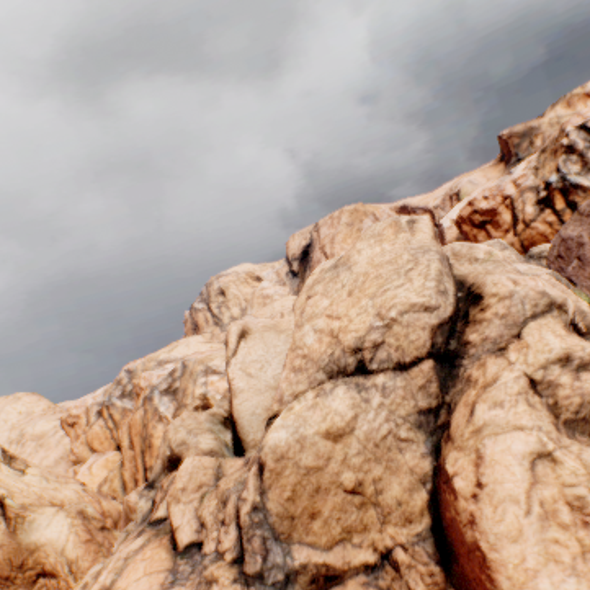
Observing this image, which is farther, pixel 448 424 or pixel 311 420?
pixel 311 420

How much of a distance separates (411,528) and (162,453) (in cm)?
722

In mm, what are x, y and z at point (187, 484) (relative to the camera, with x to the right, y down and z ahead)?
(-1552, 2836, 7893)

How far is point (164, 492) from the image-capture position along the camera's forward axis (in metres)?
9.66

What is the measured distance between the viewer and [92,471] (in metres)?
65.7

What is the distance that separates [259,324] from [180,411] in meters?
45.0

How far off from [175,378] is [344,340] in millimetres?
53951

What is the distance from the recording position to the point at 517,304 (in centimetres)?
539

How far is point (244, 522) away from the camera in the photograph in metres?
6.56

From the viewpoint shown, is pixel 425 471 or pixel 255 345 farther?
pixel 255 345

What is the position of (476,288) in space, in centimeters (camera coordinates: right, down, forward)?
(216, -6, 596)

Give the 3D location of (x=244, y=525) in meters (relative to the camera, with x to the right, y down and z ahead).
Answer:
(-0.60, 2.90, 6.54)

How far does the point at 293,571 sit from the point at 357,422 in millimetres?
1936

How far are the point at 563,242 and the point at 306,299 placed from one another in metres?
4.16

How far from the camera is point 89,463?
221 feet

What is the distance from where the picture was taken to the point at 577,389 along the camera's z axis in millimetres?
4570

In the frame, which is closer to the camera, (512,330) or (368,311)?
(512,330)

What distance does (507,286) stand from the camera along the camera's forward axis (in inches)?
217

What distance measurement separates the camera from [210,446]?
1052 centimetres

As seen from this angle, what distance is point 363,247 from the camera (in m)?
7.15

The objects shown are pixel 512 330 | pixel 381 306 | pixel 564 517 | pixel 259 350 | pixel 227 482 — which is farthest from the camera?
pixel 259 350

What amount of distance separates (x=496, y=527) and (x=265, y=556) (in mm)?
3035

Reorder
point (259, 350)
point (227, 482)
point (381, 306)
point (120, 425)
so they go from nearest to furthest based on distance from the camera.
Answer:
point (381, 306) < point (227, 482) < point (259, 350) < point (120, 425)
